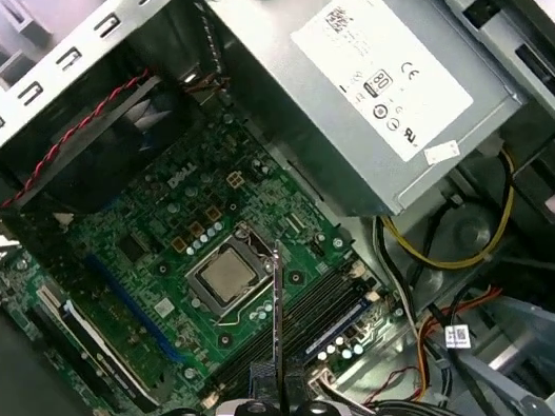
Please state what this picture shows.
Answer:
The picture shows the interior of an opened desktop computer, viewed from above.
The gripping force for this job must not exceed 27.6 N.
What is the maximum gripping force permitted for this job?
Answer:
The maximum permitted gripping force is 27.6 N.
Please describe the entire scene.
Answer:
An opened computer case contains a green motherboard with an exposed square metal-topped processor and several long slots. A grey metal power supply with a white label lies at the upper right, and a black fan is at the upper left. Bundles of coloured cables run along the right side, and a thin dark tool extends up from the bottom edge.
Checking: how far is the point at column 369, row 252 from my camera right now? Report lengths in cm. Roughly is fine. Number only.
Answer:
34
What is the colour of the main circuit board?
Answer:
The main circuit board is green.
